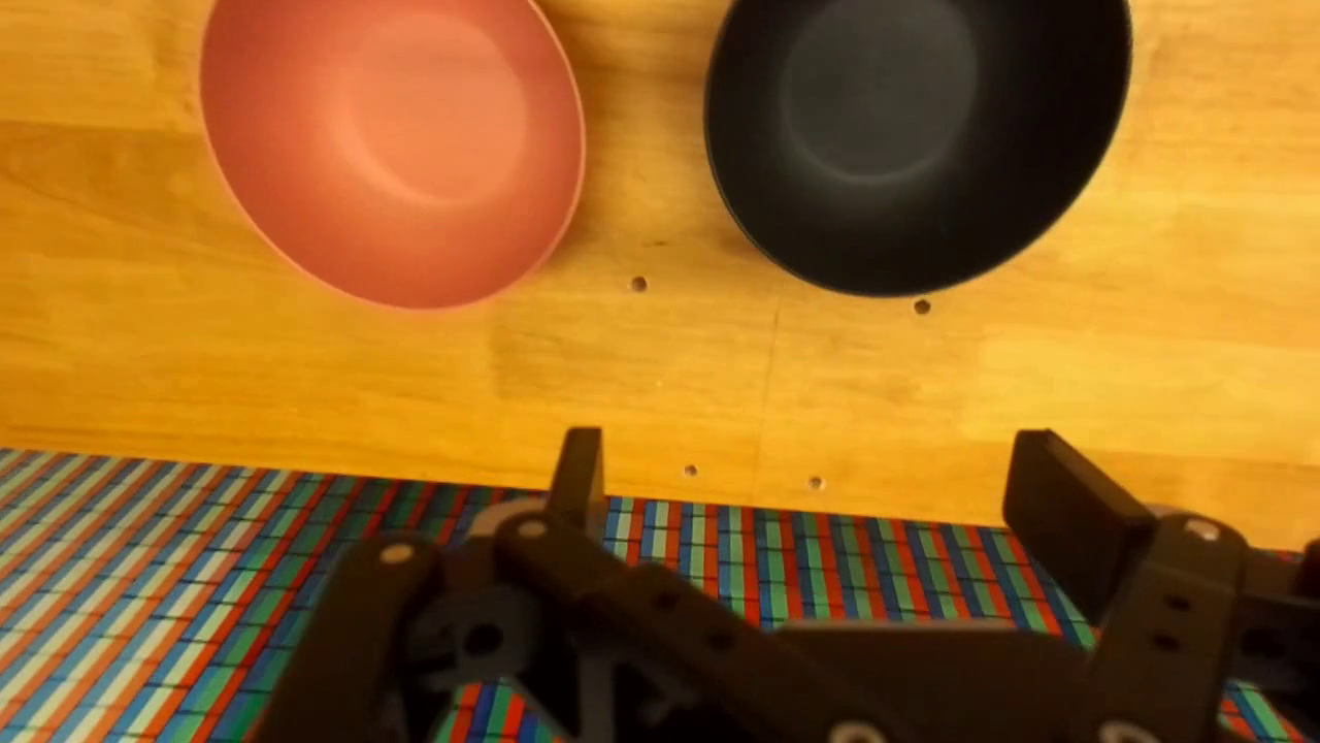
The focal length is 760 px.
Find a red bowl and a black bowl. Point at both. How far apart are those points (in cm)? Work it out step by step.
Red bowl: pixel (392, 106), depth ~ 38.8 cm
Black bowl: pixel (914, 115), depth ~ 37.6 cm
Difference across the image ~ 26.4 cm
Depth difference = 38.8 - 37.6 = 1.2 cm
Total distance = sqrt(difference across the image**2 + depth difference**2) = sqrt(26.4**2 + 1.2**2) = 26.4 cm
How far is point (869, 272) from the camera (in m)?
0.362
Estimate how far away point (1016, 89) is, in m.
0.357
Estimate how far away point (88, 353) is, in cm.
47.2
